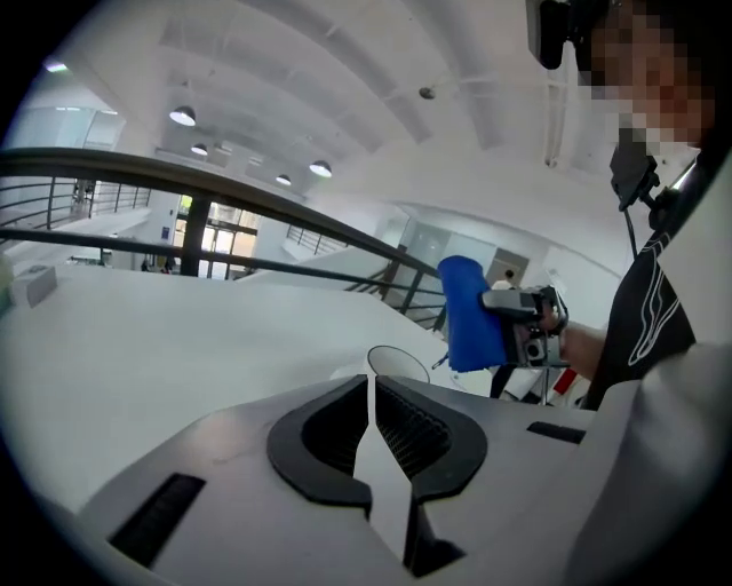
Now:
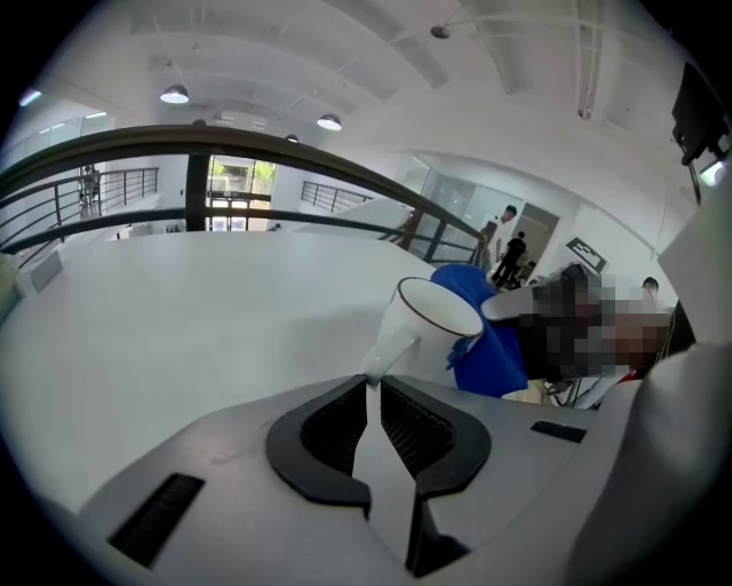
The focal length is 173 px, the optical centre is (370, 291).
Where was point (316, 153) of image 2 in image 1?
[306, 212]
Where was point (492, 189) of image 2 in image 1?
[466, 236]
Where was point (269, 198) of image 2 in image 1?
[255, 232]
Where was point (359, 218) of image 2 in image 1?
[341, 262]
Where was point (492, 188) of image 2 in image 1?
[466, 235]
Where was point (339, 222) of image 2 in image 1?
[321, 273]
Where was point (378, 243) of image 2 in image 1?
[357, 295]
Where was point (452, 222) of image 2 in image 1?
[428, 272]
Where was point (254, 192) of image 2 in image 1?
[241, 225]
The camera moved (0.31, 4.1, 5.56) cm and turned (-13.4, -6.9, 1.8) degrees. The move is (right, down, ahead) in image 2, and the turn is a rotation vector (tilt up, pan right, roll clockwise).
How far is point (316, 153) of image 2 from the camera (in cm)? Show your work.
In image 1: (306, 212)
Lens distortion: too large to triangulate
Depth ≈ 48.0 cm
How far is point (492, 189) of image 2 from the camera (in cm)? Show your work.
In image 1: (466, 236)
Lens distortion: too large to triangulate
Depth ≈ 350.6 cm
